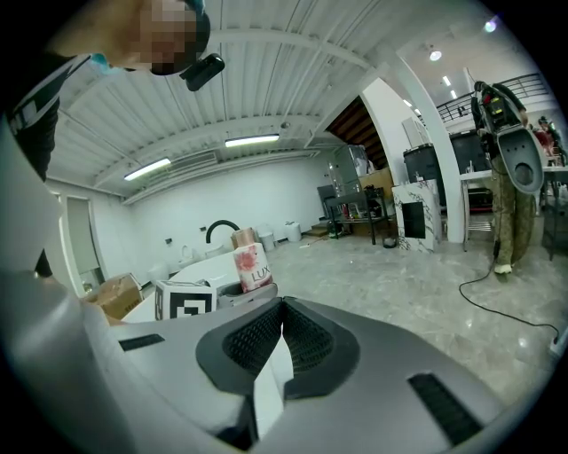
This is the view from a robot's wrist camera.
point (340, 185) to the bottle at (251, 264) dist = 5.02 meters
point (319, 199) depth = 4.39 meters
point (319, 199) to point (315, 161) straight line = 1.36 meters
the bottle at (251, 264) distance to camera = 0.22 meters
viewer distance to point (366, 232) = 2.47 meters
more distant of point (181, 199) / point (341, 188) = Point (341, 188)
